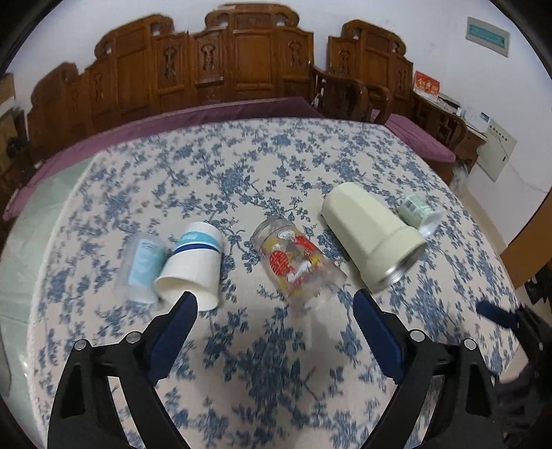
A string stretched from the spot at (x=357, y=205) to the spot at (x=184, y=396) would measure 29 cm.
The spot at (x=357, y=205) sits 24 cm from the camera.
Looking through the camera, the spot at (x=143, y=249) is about 21 cm away.
